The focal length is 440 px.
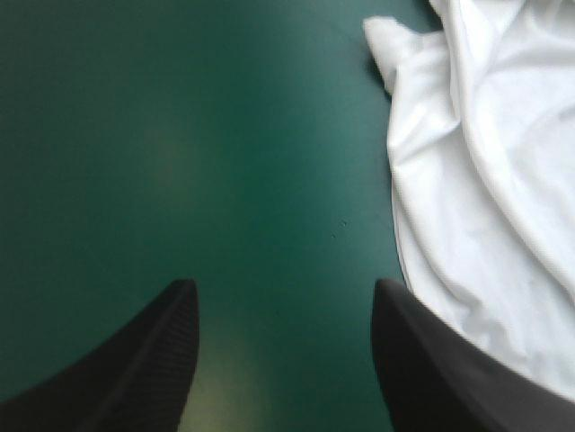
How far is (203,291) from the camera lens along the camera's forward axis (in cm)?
34.3

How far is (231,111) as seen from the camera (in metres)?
0.392

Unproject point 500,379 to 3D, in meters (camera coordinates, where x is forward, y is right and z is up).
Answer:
(0.073, 0.035, -0.030)

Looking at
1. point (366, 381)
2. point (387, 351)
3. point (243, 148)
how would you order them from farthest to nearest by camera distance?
point (243, 148)
point (366, 381)
point (387, 351)

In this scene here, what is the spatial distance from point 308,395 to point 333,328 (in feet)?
0.153

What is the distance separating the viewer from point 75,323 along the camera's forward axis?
1.170ft

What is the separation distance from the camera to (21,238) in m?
0.394

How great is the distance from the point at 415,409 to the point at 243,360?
0.822 ft

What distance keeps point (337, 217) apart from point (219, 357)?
0.134 metres

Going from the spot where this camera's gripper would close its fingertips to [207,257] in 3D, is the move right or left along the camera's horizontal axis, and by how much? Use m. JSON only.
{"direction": "left", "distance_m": 0.062}

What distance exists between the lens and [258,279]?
0.337 meters

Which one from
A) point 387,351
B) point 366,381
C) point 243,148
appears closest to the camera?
point 387,351

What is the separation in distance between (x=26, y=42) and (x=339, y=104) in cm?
34.7

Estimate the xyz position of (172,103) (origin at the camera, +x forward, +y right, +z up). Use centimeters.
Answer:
(40.8, -10.3, 8.2)

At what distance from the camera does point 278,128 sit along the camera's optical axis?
0.376m

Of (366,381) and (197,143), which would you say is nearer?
(366,381)

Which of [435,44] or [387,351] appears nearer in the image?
[387,351]

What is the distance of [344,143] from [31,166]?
290 mm

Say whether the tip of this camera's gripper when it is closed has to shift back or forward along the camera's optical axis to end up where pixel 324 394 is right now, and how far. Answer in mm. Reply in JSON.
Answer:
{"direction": "forward", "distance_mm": 181}

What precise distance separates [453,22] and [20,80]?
0.416m

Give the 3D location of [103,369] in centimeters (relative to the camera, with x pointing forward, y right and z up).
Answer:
(7.5, -3.0, -2.9)

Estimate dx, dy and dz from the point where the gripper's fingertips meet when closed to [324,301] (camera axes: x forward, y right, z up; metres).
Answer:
(0.201, 0.028, -0.046)

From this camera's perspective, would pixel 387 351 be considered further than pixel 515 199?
No

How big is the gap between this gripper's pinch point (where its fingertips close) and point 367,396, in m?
0.210

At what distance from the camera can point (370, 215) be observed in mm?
334

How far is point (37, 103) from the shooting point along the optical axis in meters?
0.443

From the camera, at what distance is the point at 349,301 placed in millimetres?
317
